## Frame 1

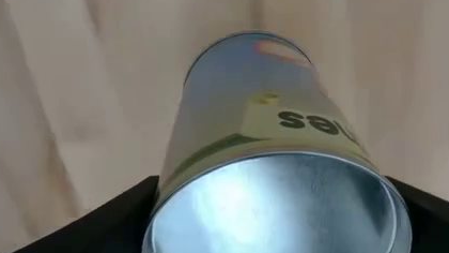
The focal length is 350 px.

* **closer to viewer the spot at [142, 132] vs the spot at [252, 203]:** spot at [252, 203]
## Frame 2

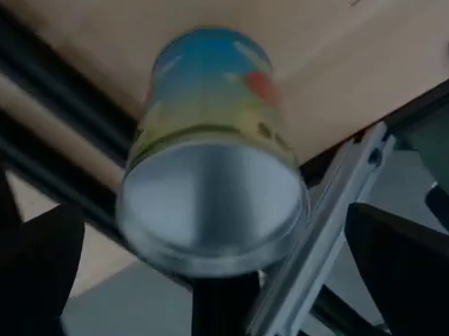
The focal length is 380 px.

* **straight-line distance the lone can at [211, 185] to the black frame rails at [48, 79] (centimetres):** 12.1
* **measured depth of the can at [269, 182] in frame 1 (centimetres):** 9.1
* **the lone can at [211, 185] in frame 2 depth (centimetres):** 15.1
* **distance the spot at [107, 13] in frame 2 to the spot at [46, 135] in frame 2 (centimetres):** 9.5
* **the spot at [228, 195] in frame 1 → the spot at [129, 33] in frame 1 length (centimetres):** 13.2
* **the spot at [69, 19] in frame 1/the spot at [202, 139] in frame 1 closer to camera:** spot at [202, 139] in frame 1
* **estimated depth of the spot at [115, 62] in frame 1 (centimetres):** 19.7
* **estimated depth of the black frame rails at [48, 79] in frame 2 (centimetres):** 20.3
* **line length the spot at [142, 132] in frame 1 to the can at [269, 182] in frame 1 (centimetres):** 13.6
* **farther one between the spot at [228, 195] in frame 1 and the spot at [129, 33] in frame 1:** spot at [129, 33] in frame 1
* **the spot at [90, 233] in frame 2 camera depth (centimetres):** 30.2
